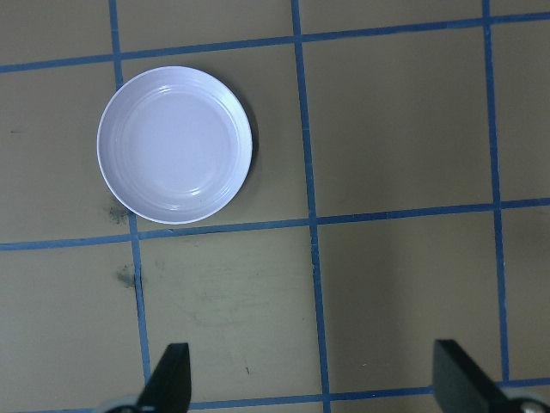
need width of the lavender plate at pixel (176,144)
Around 199 mm across.

